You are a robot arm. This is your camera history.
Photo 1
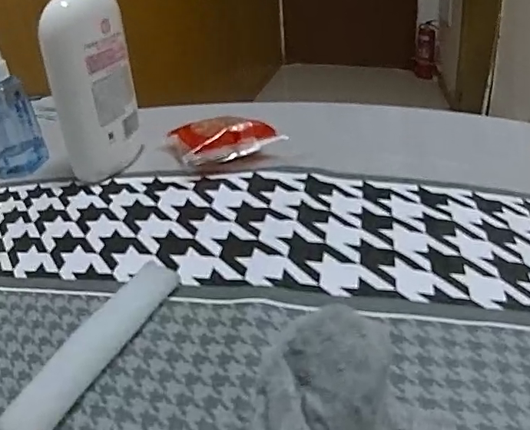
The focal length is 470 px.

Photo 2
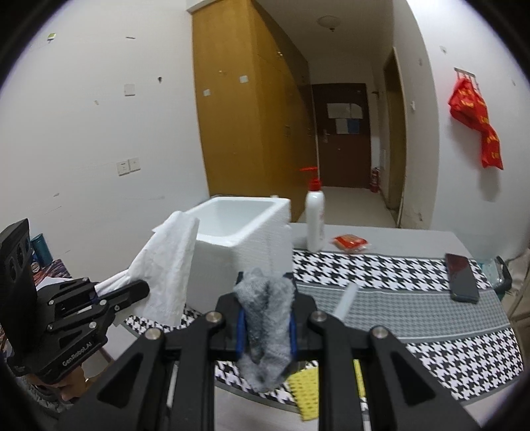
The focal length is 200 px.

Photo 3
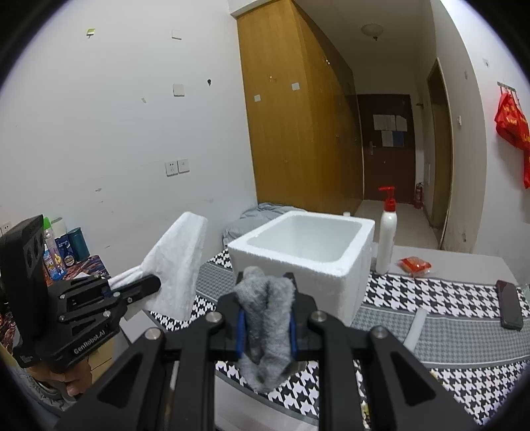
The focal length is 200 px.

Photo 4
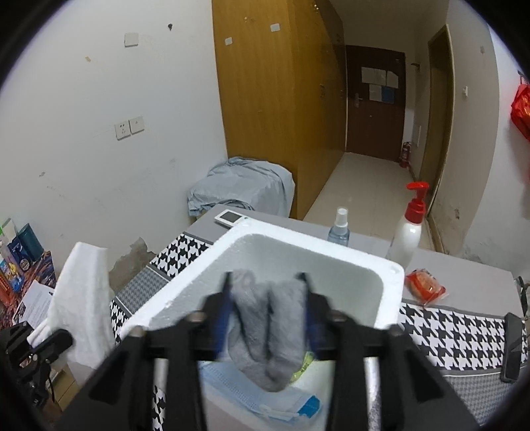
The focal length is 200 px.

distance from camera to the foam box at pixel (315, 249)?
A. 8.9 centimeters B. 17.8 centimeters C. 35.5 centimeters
B
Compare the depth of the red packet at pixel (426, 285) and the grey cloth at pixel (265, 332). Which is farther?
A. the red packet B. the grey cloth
A
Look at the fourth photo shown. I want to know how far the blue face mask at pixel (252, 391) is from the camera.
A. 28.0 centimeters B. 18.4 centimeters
B
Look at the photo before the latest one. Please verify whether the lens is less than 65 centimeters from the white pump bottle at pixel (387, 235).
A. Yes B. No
A
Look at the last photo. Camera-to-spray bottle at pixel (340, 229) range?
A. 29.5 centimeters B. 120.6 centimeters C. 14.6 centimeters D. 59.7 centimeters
A
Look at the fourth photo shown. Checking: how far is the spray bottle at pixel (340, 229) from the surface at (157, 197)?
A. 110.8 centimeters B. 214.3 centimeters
A
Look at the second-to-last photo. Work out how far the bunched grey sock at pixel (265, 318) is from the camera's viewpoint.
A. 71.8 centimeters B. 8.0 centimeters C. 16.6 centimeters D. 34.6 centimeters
B
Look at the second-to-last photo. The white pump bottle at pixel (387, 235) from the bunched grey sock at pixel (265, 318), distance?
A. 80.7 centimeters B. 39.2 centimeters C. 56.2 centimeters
B
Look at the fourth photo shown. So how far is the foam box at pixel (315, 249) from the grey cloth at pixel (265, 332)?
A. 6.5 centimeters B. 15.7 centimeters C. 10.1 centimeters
C
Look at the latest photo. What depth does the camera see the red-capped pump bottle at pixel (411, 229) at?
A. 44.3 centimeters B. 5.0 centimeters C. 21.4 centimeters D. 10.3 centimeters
C
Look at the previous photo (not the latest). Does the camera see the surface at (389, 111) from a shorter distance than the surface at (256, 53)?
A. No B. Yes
A
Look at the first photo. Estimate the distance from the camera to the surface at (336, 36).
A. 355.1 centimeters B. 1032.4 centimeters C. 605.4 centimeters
A
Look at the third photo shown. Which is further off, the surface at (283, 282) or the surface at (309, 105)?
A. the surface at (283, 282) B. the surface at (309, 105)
B
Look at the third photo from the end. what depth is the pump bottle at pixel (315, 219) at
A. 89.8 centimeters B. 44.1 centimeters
B
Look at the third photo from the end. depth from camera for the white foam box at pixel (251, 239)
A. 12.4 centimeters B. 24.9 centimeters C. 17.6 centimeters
B
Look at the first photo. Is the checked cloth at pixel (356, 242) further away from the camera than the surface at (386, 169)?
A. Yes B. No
B
